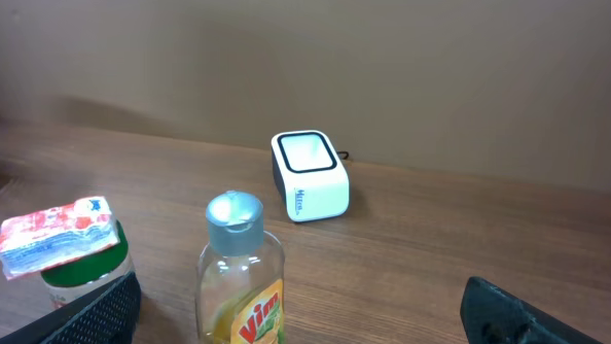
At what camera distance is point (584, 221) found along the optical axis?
469 mm

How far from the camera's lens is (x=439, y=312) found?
323 mm

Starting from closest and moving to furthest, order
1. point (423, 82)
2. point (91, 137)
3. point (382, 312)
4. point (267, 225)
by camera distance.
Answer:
1. point (382, 312)
2. point (267, 225)
3. point (423, 82)
4. point (91, 137)

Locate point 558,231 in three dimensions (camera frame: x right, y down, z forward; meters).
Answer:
(0.338, 0.079, 0.447)

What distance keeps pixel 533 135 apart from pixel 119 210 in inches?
25.48

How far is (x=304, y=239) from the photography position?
16.59 inches

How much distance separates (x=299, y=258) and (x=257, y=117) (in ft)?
1.152

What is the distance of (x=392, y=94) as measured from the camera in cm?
56.9

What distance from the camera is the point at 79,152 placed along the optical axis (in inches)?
25.64

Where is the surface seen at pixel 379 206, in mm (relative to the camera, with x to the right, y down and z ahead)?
(108, 51, 494)

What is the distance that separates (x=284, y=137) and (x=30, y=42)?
2.190ft

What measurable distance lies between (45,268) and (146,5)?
547 millimetres

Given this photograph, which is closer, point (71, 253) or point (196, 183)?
point (71, 253)

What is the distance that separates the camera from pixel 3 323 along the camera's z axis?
0.298m

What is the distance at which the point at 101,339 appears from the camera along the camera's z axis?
7.8cm

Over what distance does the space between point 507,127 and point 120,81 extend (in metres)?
0.754

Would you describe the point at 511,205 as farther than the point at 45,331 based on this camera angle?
Yes

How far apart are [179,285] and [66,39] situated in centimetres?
65.4

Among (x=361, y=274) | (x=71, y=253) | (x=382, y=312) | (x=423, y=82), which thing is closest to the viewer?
(x=71, y=253)

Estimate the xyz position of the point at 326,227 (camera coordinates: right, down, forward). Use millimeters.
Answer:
(28, 73, 445)

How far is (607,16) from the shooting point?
44.8cm

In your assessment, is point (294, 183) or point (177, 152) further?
point (177, 152)

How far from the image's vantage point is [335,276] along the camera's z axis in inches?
14.33
